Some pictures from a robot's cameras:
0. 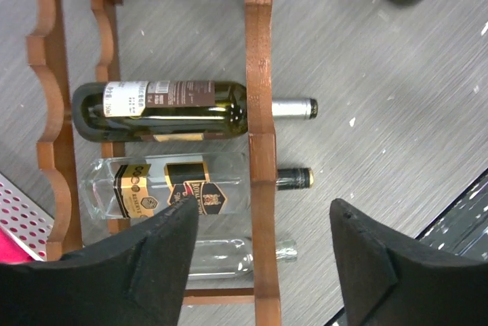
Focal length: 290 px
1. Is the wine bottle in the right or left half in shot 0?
left
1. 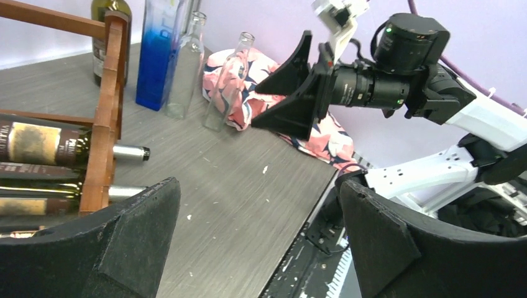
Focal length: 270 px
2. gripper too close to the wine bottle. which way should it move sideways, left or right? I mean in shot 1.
right
